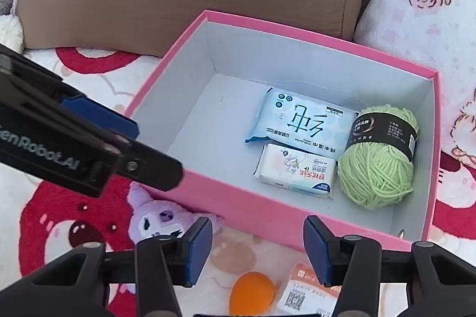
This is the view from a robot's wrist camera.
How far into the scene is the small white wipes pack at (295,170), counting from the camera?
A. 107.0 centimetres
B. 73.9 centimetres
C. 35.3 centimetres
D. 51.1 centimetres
C

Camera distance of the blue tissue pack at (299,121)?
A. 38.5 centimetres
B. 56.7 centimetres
A

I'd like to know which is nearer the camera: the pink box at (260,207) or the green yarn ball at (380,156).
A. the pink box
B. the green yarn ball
A

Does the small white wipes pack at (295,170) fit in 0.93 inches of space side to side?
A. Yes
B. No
B

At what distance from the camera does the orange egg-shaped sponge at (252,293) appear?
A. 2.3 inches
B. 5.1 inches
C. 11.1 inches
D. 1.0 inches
C

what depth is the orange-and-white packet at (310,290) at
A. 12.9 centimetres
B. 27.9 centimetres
B

